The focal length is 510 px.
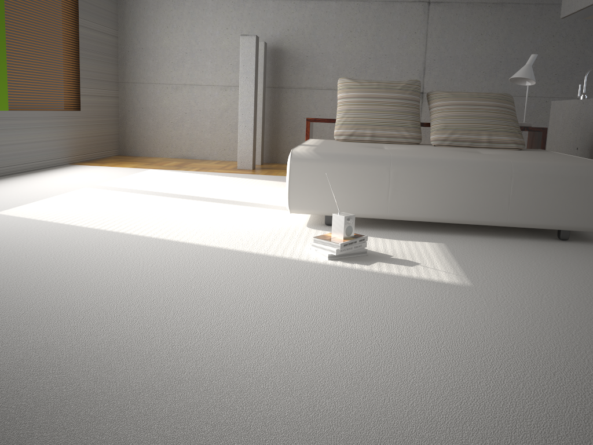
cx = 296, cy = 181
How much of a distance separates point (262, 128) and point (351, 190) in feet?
12.7

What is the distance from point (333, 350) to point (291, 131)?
5861mm

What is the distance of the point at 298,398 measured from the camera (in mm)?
1416

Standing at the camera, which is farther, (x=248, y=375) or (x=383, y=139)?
(x=383, y=139)

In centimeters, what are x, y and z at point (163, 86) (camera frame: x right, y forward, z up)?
(-196, 755, 140)

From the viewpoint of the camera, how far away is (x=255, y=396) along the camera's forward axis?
1.42 metres

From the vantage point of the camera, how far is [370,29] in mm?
7107

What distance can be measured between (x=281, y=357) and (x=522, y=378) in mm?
749

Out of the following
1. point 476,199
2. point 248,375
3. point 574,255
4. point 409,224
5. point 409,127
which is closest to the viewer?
point 248,375

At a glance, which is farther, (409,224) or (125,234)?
(409,224)

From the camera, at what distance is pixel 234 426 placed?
1281mm

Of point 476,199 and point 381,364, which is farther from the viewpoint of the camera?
point 476,199

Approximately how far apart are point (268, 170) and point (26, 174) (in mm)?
2793

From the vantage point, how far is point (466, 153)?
375cm

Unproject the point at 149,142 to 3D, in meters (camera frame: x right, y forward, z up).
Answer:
(-2.21, 7.69, 0.59)

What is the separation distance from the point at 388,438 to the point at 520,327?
0.94 m

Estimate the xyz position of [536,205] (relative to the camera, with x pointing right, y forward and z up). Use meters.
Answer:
(1.55, 3.30, -0.16)

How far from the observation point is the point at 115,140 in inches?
300

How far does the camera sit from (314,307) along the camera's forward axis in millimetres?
2078

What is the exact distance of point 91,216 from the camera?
3544 millimetres

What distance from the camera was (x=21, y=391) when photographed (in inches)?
55.0

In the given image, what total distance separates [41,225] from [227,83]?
4563 mm

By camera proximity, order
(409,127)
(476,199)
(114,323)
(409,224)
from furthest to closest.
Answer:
(409,127) > (409,224) > (476,199) > (114,323)
